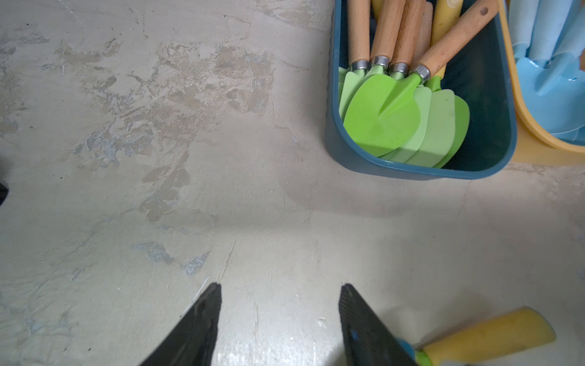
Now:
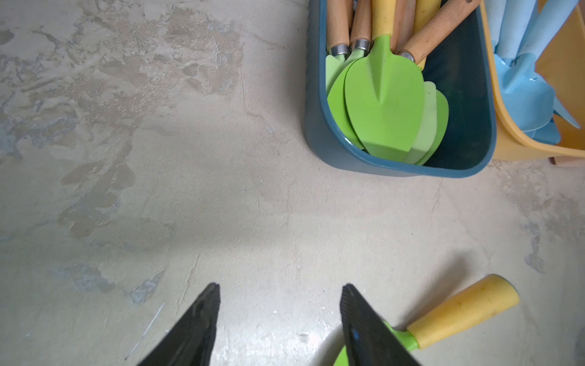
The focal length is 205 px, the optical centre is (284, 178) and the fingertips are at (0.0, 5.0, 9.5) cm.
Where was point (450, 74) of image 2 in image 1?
[473, 80]
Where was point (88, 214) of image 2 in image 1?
[158, 205]
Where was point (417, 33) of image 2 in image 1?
[433, 46]
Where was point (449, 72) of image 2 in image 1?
[473, 78]
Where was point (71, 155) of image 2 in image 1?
[148, 161]
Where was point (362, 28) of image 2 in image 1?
[381, 46]
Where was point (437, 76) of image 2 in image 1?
[459, 83]
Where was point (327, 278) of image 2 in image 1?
[345, 271]
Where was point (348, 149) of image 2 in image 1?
[358, 153]
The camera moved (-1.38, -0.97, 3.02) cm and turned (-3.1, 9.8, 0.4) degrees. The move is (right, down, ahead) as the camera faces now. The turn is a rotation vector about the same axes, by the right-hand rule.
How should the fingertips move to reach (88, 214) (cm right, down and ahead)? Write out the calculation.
Same point in image 1: (158, 205)
Lens distortion: small
With the camera's turn undone = (158, 205) rotated by (3.1, -9.8, -0.4) degrees = (105, 198)
Shift in x = 105 - 88 = 17 px
Pixels from centre = 105 - 284 = -179 px
Depth = (focal length * move right - pixels from centre * move ahead) / shift = (205 * (-1.38) - (-179) * 3.02) / 17 = (-282.9 - (-540.58)) / 17 = 257.68 / 17 = 15.2 cm
Right of the camera = (x - centre x) * depth / focal length = (88 - 284) * 15.2 / 205 = -14.5 cm
Down from the camera = (y - centre y) * depth / focal length = (214 - 178) * 15.2 / 205 = 2.7 cm
From the fingertips = (right, down, depth) - fingertips = (-14.5, 2.7, 15.2) - (0.0, 5.0, 9.5) = (-14.5, -2.3, 5.7) cm
If I closed now, would that point be between the fingertips? no
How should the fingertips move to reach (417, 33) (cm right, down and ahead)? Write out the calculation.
Same point in image 1: (433, 46)
Lens distortion: small
With the camera's turn undone = (433, 46) rotated by (3.1, -9.8, -0.4) degrees = (388, 43)
Shift in x = 388 - 417 = -29 px
Pixels from centre = 388 - 284 = 104 px
Depth = (focal length * move right - pixels from centre * move ahead) / shift = (205 * (-1.38) - 104 * 3.02) / (-29) = (-282.9 - 314.08) / (-29) = -596.98 / (-29) = 20.6 cm
Right of the camera ~ 13.5 cm
Down from the camera ~ -13.6 cm
From the fingertips = (right, down, depth) - fingertips = (13.5, -13.6, 20.6) - (0.0, 5.0, 9.5) = (13.5, -18.6, 11.1) cm
If I closed now, would that point be between the fingertips? no
